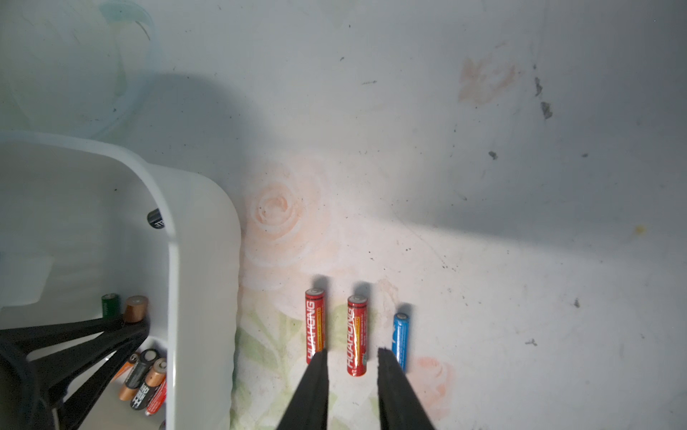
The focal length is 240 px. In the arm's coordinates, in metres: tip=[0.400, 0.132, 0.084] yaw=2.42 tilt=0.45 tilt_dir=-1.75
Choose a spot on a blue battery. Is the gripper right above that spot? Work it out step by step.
Blue battery: at (402, 323)
Where the gripper would land: (371, 290)
Gap right in the image ≈ 0.020 m
Gap up in the image ≈ -0.015 m
Image right, in the arm's axes = (cos(yaw), sin(yaw)) = (cos(2.42), sin(2.42)) = (-0.751, 0.661)
Image up, in the arm's axes = (-sin(yaw), cos(yaw)) = (-0.661, -0.751)
Move = gap right · image right + gap up · image up = 0.020 · (-0.751, 0.661) + (-0.015) · (-0.661, -0.751) = (-0.005, 0.024) m
New position = tip + move = (0.400, 0.132) + (-0.005, 0.024) = (0.395, 0.156) m
Length of the move = √((-0.005)² + 0.024²) = 0.025 m
Lined up (within 0.02 m)? 0.025 ≥ 0.02, so no
